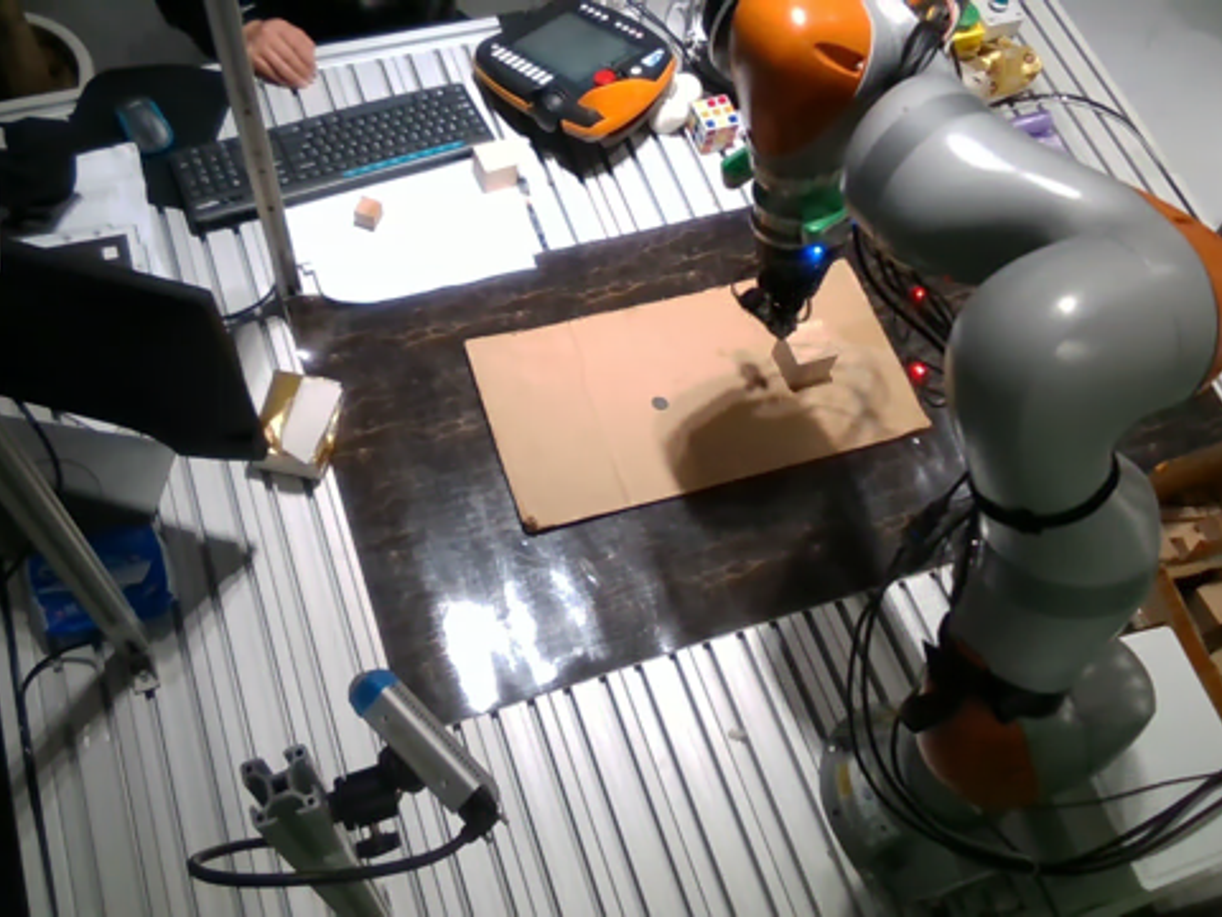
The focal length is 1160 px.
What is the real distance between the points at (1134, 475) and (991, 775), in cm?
28.0
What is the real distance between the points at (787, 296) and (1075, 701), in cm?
53.9
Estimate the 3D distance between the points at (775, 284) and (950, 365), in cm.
46.8
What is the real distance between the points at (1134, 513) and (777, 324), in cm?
56.0
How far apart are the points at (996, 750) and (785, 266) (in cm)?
53.8
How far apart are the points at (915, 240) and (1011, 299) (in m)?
0.138
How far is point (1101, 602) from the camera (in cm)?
86.9
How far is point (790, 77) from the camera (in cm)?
99.4
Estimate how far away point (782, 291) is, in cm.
127.3
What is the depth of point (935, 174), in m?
0.863
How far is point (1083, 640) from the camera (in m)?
0.889
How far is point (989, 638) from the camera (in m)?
0.926
